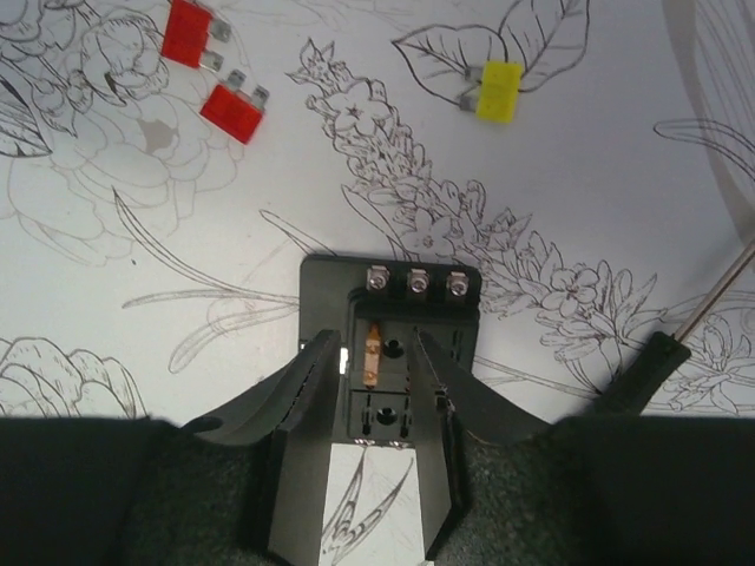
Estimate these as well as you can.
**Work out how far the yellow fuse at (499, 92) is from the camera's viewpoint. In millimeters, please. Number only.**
158

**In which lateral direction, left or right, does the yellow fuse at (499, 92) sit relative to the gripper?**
right

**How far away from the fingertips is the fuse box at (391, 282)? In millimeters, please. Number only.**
37

